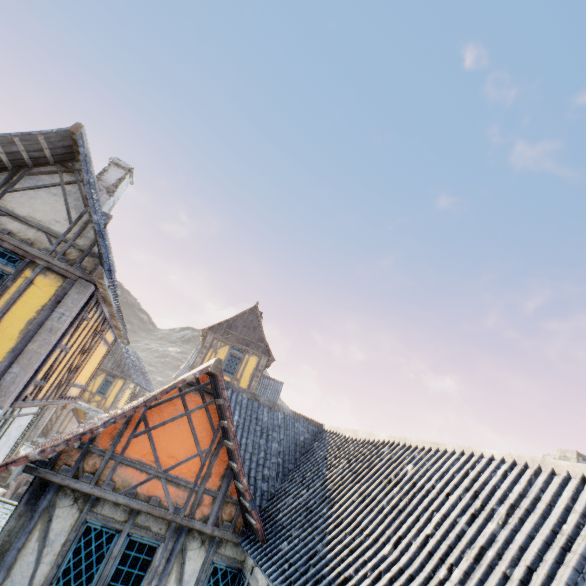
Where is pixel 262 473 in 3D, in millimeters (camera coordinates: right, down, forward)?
(-797, 4611, 8307)

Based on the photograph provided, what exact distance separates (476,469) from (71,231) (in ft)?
32.6

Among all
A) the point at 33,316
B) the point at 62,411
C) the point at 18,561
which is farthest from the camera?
the point at 62,411

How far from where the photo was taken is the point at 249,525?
22.8 feet

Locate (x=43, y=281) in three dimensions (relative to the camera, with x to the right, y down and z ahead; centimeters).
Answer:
(-579, -27, 727)

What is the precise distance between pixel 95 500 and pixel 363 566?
521cm

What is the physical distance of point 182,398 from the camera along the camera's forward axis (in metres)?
7.02

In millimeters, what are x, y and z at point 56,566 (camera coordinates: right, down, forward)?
(-4327, 4987, 5885)

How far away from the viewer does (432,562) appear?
428 centimetres

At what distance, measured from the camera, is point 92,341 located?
33.5 feet

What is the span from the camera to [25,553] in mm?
5790

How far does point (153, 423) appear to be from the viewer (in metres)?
6.70

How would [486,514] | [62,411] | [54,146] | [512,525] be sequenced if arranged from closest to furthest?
[512,525] < [486,514] < [54,146] < [62,411]

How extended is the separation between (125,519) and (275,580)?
11.0ft

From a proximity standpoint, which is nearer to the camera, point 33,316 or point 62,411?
point 33,316

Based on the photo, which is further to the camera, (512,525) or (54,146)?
(54,146)

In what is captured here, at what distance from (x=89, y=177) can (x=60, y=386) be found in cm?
622

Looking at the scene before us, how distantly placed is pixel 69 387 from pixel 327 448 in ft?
28.5

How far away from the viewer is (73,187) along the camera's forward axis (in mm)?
8065

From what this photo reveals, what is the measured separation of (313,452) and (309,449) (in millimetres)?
359

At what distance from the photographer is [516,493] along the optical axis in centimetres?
466

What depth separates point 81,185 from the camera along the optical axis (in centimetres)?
811

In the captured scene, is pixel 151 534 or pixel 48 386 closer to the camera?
pixel 151 534
